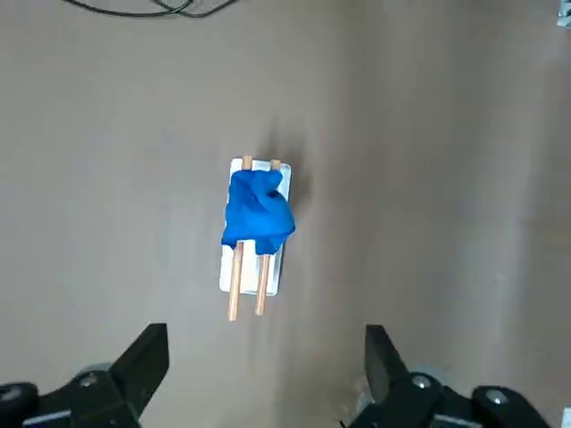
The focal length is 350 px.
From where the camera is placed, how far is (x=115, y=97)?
591mm

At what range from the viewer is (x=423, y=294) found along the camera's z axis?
644mm

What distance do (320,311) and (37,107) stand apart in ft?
2.014

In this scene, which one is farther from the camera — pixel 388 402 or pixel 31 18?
pixel 31 18

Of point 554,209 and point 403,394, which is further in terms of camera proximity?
point 554,209

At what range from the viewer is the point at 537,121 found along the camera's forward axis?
24.29 inches

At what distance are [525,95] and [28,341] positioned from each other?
1003mm

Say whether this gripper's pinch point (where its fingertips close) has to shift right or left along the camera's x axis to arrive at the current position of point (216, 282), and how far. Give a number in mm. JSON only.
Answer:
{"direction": "left", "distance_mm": 120}

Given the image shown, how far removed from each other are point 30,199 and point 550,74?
94.5cm

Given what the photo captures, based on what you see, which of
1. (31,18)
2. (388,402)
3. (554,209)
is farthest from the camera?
(554,209)

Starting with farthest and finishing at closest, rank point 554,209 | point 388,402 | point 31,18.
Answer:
point 554,209, point 31,18, point 388,402

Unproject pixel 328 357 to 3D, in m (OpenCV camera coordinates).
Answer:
(0.079, 0.261, 0.652)

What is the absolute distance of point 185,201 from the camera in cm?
61.3

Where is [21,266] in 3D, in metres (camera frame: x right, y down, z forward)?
(-0.475, 0.085, 0.615)

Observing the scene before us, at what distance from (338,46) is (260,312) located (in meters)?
0.466

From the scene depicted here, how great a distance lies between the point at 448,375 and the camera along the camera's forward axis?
2.175 feet

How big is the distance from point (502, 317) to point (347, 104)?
49.7 centimetres

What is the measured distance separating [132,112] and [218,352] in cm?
45.8

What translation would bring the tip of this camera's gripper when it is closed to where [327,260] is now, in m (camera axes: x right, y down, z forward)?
(0.083, 0.026, 0.476)

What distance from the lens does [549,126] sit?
61.8 cm

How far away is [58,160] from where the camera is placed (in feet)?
1.963

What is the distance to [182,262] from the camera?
24.55 inches

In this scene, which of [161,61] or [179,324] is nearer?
[161,61]

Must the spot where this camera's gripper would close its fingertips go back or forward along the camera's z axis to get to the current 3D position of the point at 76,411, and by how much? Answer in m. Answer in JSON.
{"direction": "back", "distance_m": 0.074}

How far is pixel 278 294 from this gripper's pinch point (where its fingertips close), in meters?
0.489

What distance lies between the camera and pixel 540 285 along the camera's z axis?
2.129ft

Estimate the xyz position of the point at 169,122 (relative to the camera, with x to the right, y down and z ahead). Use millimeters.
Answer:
(-203, -167, 598)
